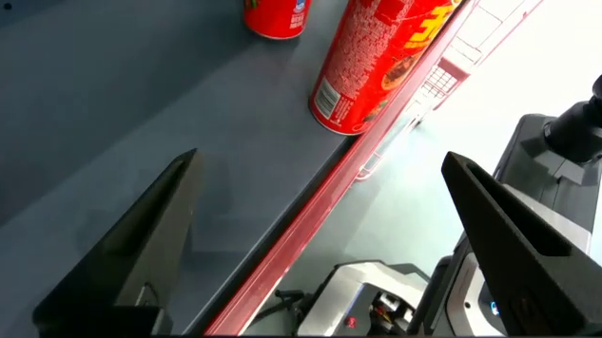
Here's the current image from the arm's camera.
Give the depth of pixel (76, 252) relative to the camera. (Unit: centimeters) 20.4 centimeters
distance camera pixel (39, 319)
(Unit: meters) 0.063 meters
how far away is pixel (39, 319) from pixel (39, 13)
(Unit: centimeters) 33.6 centimeters
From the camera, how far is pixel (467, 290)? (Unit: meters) 0.398 meters
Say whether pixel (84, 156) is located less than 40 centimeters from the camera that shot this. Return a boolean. True
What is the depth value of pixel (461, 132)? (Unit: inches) 67.8 inches
